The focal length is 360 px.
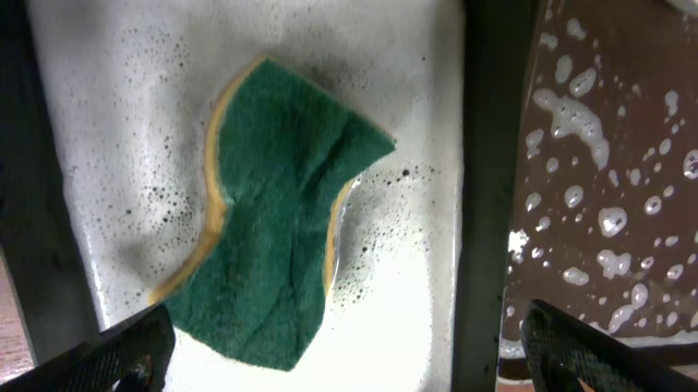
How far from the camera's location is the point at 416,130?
0.557 feet

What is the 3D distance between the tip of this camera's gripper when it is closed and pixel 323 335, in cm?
9.7

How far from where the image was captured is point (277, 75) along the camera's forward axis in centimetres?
14.3

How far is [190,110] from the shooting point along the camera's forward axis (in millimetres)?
145

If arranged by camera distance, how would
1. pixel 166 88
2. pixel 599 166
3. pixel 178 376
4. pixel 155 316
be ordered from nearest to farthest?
pixel 155 316 → pixel 166 88 → pixel 178 376 → pixel 599 166

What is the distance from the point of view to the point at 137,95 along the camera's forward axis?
0.14 metres

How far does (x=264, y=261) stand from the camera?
0.491 ft

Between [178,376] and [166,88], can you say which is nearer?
[166,88]

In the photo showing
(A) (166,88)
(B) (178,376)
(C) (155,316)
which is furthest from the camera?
(B) (178,376)

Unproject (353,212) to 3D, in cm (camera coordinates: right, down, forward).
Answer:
(0.1, 0.8, 17.2)

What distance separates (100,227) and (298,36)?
0.12 meters

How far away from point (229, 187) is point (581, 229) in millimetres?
206

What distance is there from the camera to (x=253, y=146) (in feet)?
0.47

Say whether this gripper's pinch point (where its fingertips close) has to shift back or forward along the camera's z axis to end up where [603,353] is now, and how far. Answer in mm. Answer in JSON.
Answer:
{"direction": "back", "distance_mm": 29}

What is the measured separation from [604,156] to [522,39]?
11.2cm

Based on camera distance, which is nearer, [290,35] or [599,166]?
[290,35]

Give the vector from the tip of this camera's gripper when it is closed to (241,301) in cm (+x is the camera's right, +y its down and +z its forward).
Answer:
(-4.6, 1.1, 5.5)

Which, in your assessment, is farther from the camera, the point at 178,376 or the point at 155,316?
the point at 178,376

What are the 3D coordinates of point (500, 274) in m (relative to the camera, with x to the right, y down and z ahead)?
(0.071, 0.037, 0.168)

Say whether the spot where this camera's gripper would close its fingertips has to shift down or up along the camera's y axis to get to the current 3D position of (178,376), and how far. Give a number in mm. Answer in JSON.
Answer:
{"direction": "down", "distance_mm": 53}

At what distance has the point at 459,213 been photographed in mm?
184

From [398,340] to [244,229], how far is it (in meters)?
0.11

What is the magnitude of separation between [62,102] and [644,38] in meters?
0.29

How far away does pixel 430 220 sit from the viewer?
18.2cm

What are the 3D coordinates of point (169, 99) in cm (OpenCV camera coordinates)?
(-7.4, -4.0, 14.3)

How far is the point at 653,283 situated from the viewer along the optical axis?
0.24 meters

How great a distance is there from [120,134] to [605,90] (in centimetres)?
24.6
